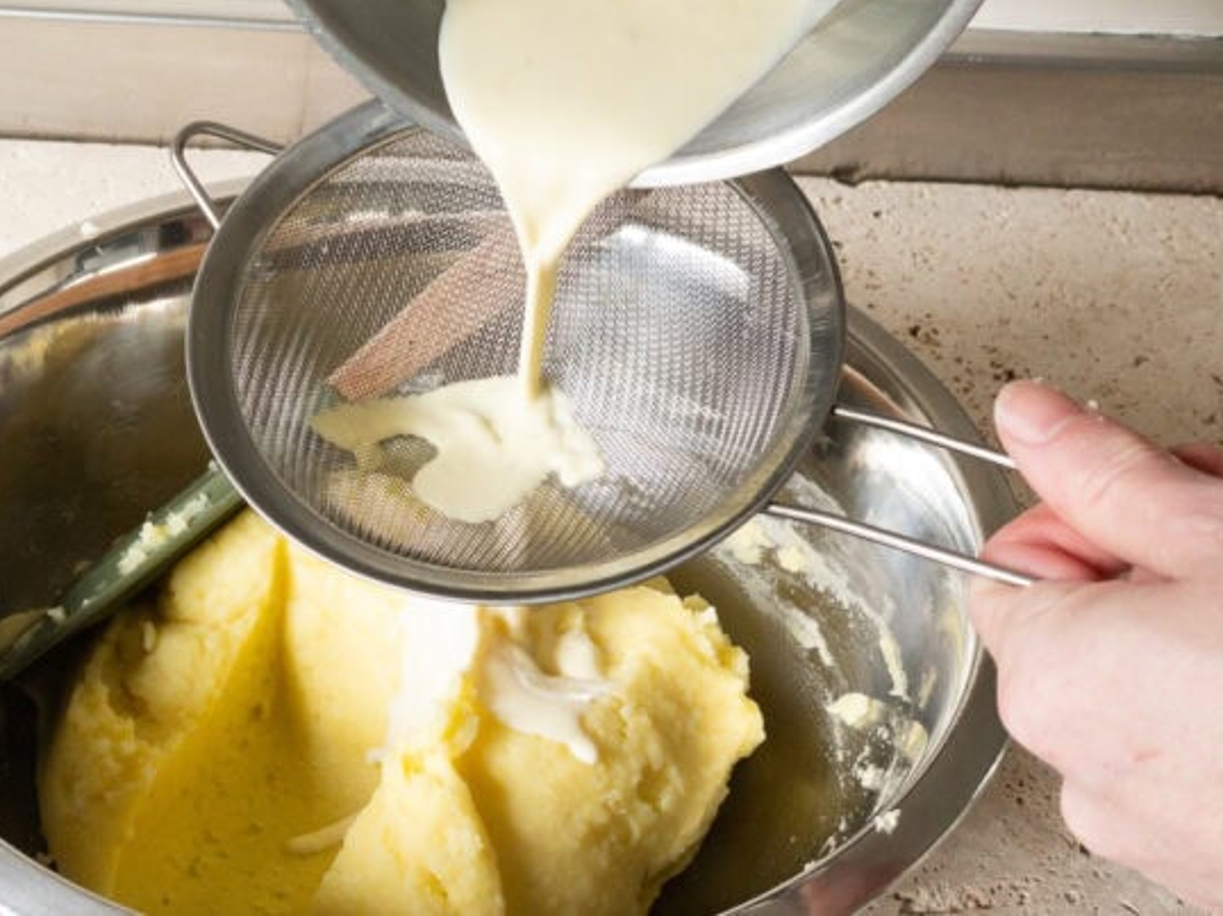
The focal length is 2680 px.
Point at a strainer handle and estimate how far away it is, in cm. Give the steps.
Pixel: (899, 542)
Edges: (762, 508), (1030, 583)
Span in pixels = sqrt((1030 - 762)^2 + (583 - 508)^2) = 278 px
Real span ≈ 5.6 cm
Distance = focal length * real span / span in pixels = 2680 * 5.6 / 278 = 54.0 cm
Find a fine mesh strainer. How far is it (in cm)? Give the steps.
Pixel: (448, 303)
Edges: (196, 317), (1001, 460)
Span in pixels = sqrt((1001 - 196)^2 + (460 - 317)^2) = 818 px
Real span ≈ 20.3 cm
Distance = focal length * real span / span in pixels = 2680 * 20.3 / 818 = 66.5 cm
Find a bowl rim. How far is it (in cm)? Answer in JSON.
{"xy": [71, 898], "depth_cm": 52.9}
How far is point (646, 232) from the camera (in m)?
0.684
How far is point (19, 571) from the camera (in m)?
0.681
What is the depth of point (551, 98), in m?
0.579
